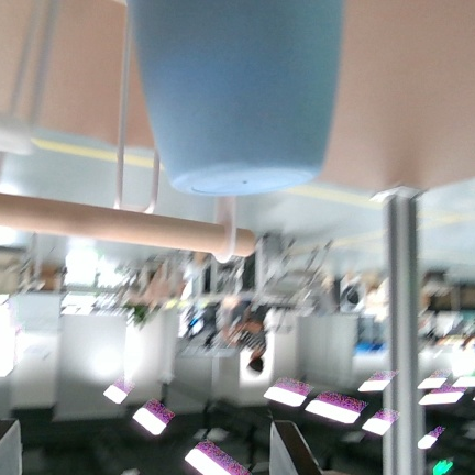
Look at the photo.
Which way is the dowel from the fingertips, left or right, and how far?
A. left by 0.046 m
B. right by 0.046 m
A. left by 0.046 m
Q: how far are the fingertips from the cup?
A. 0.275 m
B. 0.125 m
B. 0.125 m
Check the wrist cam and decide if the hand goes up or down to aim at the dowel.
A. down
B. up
B. up
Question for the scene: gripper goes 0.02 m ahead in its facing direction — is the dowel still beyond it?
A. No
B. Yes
A. No
